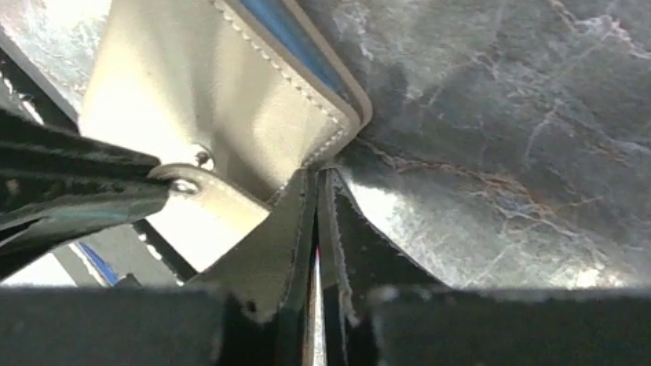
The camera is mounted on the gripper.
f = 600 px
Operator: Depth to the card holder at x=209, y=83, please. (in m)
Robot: roughly 0.150 m
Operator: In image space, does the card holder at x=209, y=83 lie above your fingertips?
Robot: yes
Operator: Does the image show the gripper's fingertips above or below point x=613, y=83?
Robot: below
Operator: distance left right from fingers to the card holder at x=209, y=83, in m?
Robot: 0.027 m to the left
